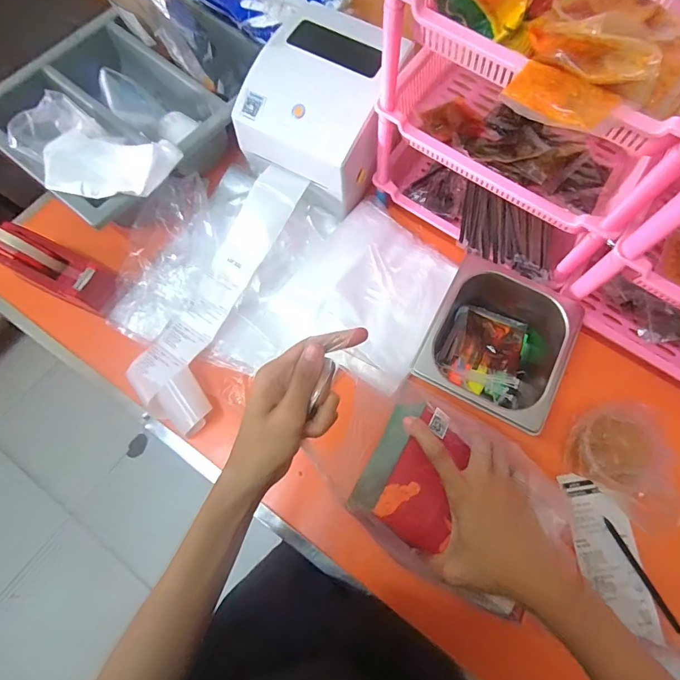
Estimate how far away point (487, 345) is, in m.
0.50
